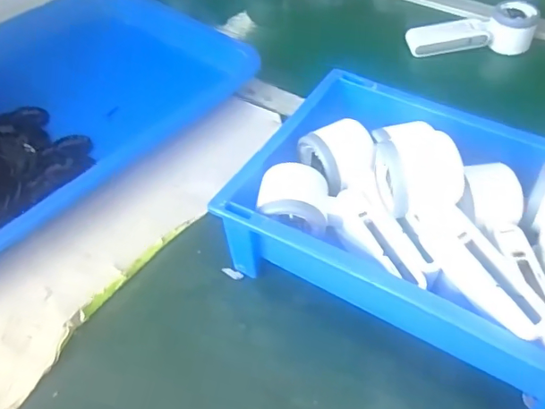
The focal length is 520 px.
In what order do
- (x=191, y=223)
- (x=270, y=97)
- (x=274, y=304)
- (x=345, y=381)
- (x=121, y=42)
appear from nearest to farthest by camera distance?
1. (x=345, y=381)
2. (x=274, y=304)
3. (x=191, y=223)
4. (x=270, y=97)
5. (x=121, y=42)

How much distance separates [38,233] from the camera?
1.530 ft

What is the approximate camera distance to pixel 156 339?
1.388 ft

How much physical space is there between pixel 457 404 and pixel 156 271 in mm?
267

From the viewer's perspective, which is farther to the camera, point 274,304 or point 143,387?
point 274,304

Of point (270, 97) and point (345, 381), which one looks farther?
point (270, 97)

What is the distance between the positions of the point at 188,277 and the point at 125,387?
0.10 meters

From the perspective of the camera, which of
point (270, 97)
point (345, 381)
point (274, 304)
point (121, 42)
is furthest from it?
point (121, 42)

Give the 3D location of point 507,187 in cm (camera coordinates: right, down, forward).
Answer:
(18.9, -1.4, 40.7)

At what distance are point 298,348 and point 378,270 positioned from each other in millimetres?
97

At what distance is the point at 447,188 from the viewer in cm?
36.9

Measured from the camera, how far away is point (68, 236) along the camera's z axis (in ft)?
1.55

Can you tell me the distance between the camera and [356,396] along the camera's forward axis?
39.0cm

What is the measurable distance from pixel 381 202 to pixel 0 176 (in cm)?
36.2

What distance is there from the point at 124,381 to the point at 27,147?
0.27 m

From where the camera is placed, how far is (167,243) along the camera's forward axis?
0.48m

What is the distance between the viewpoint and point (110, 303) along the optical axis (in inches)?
17.40

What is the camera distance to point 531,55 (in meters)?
0.71

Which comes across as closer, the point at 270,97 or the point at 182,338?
the point at 182,338

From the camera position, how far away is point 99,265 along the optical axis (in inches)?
18.73

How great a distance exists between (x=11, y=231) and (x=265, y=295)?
227 mm

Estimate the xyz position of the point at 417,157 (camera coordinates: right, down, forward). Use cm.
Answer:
(10.9, -3.6, 38.3)

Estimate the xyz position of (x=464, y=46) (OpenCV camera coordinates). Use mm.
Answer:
(258, -211, 678)
